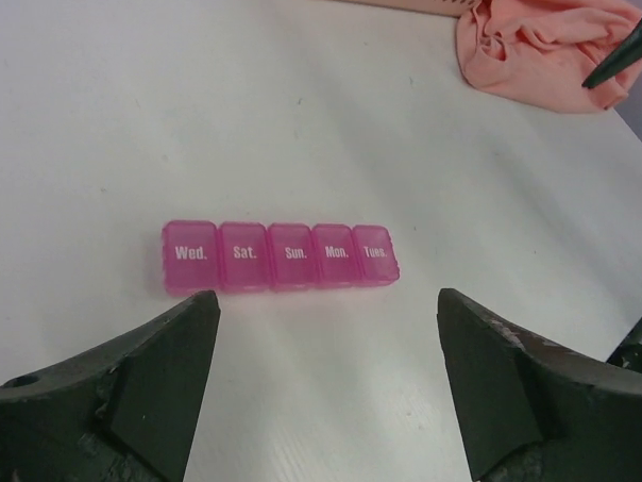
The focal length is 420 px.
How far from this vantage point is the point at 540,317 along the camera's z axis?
33.0cm

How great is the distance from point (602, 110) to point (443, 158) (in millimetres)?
339

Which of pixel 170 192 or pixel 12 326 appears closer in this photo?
pixel 12 326

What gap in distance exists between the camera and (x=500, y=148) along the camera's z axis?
0.418 meters

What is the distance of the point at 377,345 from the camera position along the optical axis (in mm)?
261

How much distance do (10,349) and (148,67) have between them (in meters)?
0.199

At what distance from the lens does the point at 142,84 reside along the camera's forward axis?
28.2cm

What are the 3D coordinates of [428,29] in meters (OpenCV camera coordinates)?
(0.124, -0.242, 0.471)

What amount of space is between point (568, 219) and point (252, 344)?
0.348 metres

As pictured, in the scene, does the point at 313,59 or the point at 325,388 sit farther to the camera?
the point at 313,59

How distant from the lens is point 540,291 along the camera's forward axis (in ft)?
1.130

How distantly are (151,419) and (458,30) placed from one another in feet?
1.717

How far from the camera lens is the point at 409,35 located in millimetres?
448

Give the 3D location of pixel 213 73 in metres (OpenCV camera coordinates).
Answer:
(-0.080, -0.124, 0.311)

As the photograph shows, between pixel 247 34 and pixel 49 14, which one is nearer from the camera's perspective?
pixel 49 14

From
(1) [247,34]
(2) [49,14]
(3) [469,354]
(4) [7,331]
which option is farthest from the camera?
(1) [247,34]

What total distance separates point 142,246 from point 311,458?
5.76 inches

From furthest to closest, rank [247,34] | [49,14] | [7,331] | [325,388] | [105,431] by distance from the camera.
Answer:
1. [247,34]
2. [49,14]
3. [325,388]
4. [7,331]
5. [105,431]

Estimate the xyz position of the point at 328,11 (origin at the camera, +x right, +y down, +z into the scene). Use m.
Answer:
(0.008, -0.226, 0.408)

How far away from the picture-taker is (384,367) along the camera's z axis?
0.839ft

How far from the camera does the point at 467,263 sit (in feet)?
1.066

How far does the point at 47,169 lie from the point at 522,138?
434 millimetres

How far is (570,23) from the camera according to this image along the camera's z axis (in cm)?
51.6
